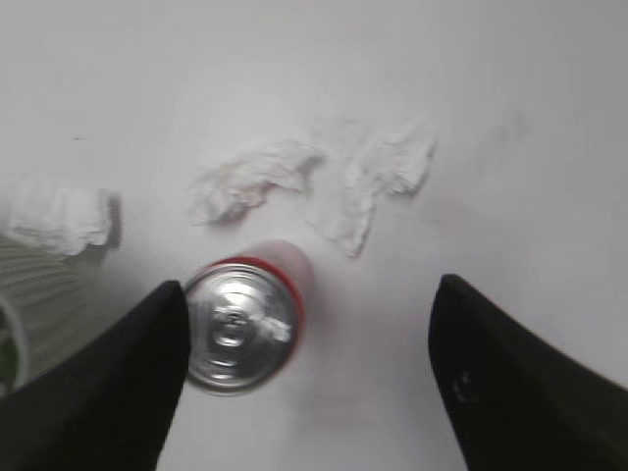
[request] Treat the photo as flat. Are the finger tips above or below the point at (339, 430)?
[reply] In the photo, the finger tips are above the point at (339, 430).
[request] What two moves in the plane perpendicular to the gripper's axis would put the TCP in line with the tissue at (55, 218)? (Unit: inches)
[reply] Shift 6.7 inches to the left and 2.5 inches down.
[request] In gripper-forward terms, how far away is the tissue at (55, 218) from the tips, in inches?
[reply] 8.1 inches from the fingertips.
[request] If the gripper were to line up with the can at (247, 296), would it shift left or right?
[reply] For the can at (247, 296), it's left.
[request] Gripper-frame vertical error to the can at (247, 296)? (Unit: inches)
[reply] For the arm to point straight at the can at (247, 296), its up/down shift in the tool frame is 1.5 inches down.
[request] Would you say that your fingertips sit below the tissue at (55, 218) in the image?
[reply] Yes.
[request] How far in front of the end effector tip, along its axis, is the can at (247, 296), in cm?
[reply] Roughly 6.6 centimeters ahead of the tips.
